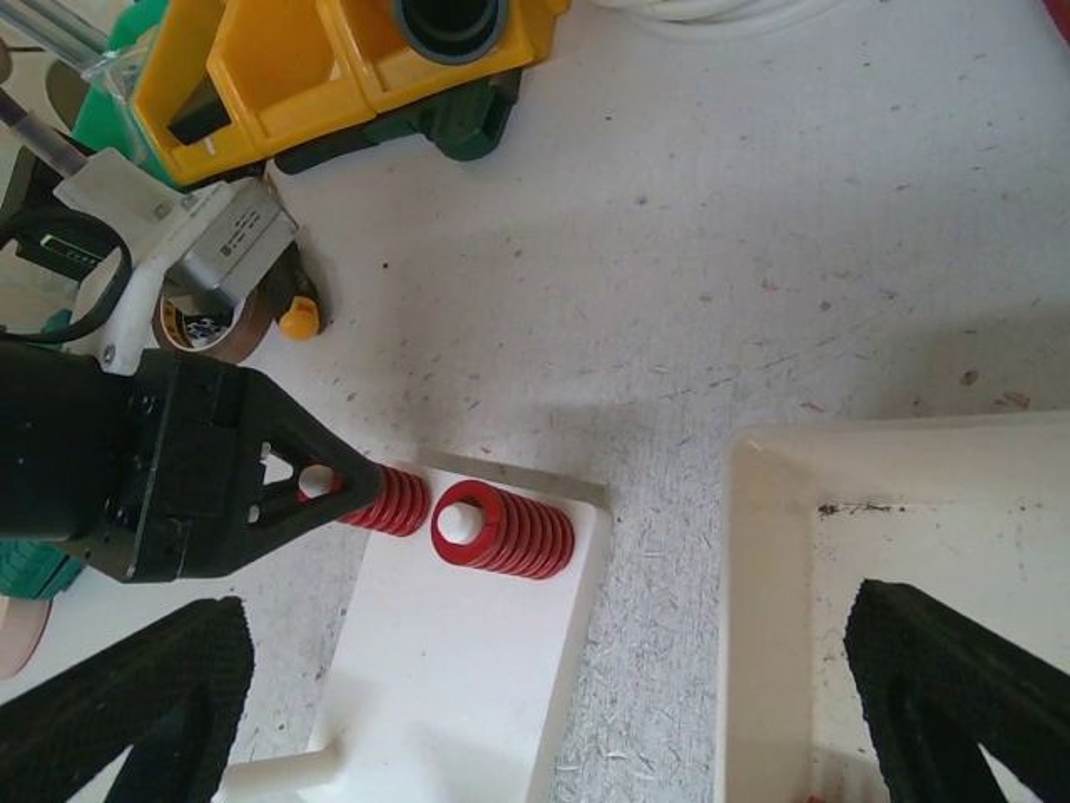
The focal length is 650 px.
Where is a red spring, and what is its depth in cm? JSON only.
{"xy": [525, 539], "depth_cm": 22.9}
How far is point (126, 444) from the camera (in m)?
0.198
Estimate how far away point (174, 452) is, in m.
0.190
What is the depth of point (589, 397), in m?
0.289
